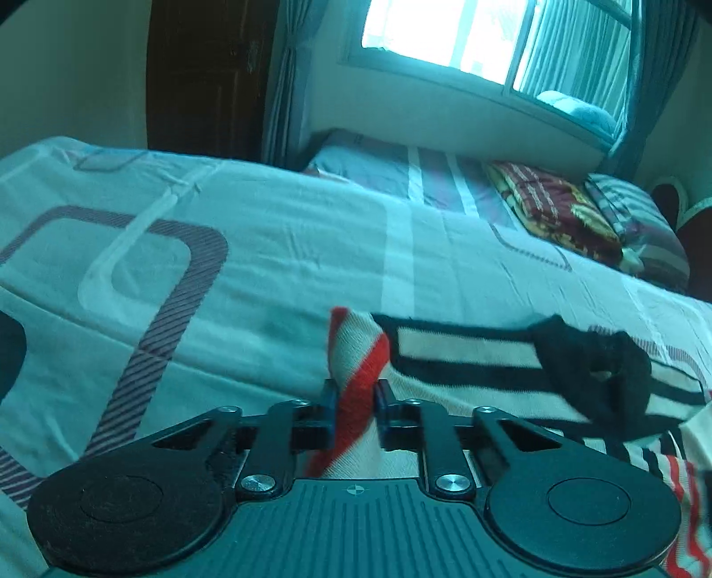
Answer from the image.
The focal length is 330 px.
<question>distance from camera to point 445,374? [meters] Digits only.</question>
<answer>0.189</answer>
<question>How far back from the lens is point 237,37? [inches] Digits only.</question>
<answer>48.9</answer>
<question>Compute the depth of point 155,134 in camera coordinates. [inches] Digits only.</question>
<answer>63.4</answer>
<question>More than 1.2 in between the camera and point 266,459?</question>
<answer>yes</answer>
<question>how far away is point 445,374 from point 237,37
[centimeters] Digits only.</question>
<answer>193.8</answer>
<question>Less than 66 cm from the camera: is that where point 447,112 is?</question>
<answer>no</answer>
